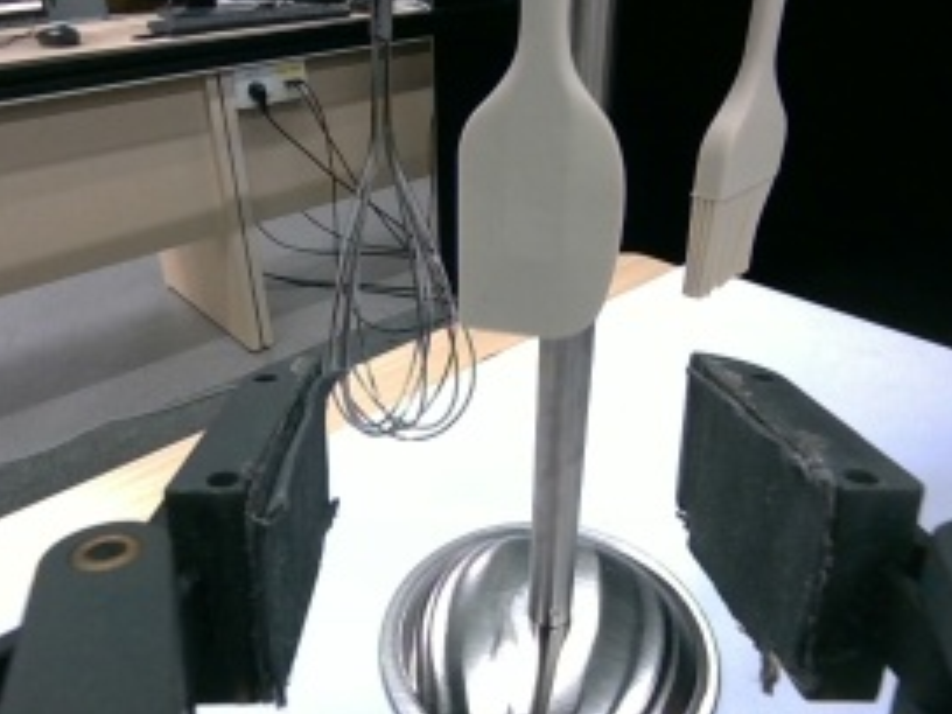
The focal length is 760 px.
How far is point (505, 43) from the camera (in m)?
1.48
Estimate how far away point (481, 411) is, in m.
0.50
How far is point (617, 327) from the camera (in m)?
0.60
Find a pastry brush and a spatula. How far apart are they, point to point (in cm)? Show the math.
Pastry brush: at (740, 141), depth ≈ 18.5 cm
Spatula: at (540, 145), depth ≈ 17.3 cm
Difference in the image plane ≈ 5.1 cm
Depth difference = 18.5 − 17.3 = 1.2 cm
Straight-line distance = √(difference in the image plane² + depth difference²) = √(5.1² + 1.2²) = 5.2 cm
